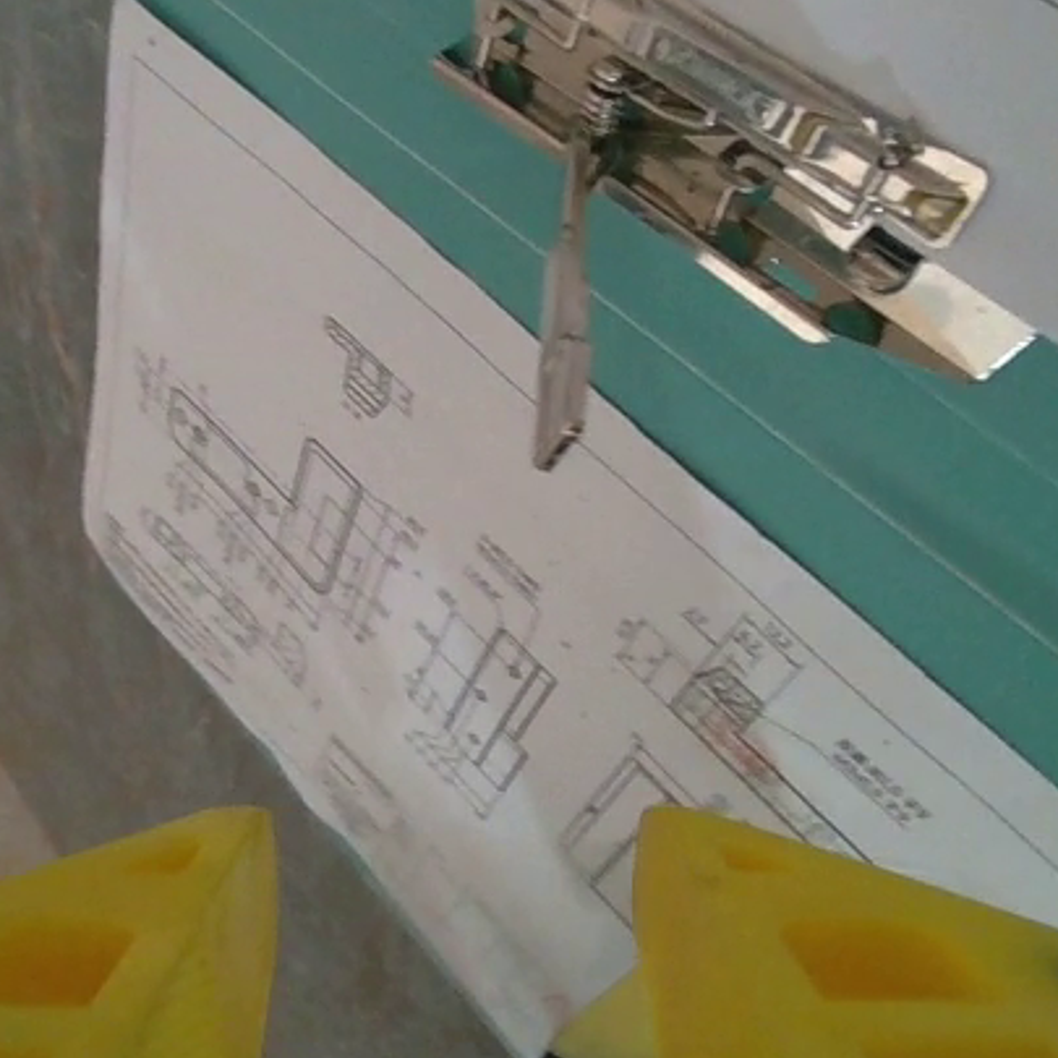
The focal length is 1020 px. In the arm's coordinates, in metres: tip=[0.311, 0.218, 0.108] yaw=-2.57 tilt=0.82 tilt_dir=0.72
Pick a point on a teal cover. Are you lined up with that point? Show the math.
Teal cover: at (991, 557)
Spot straight below the gripper: (906, 491)
Offset right in the picture ~ 0.013 m
Offset up in the picture ~ -0.004 m
Picture right, in the arm's axes = (cos(yaw), sin(yaw)) = (cos(-2.57), sin(-2.57)) = (-0.841, -0.541)
Picture up, in the arm's axes = (-sin(yaw), cos(yaw)) = (0.541, -0.841)
Move = offset right * picture right + offset up * picture up = 0.013 * (-0.841, -0.541) + (-0.004) * (0.541, -0.841) = (-0.013, -0.004) m
Goal = tip + move = (0.311, 0.218) + (-0.013, -0.004) = (0.298, 0.214) m
Distance to move = sqrt((-0.013)**2 + (-0.004)**2) = 0.014 m
Lined up (within 0.02 m)? 0.014 < 0.02, so yes
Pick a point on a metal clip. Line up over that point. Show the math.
Metal clip: at (732, 113)
Spot straight below the gripper: (906, 491)
Offset right in the picture ~ -0.035 m
Offset up in the picture ~ 0.047 m
Picture right, in the arm's axes = (cos(yaw), sin(yaw)) = (cos(-2.57), sin(-2.57)) = (-0.841, -0.541)
Picture up, in the arm's axes = (-sin(yaw), cos(yaw)) = (0.541, -0.841)
Move = offset right * picture right + offset up * picture up = -0.035 * (-0.841, -0.541) + 0.047 * (0.541, -0.841) = (0.055, -0.021) m
Goal = tip + move = (0.311, 0.218) + (0.055, -0.021) = (0.366, 0.197) m
Distance to move = sqrt(0.055**2 + (-0.021)**2) = 0.059 m
Lined up before the move (within 0.02 m)? 0.059 >= 0.02, so no
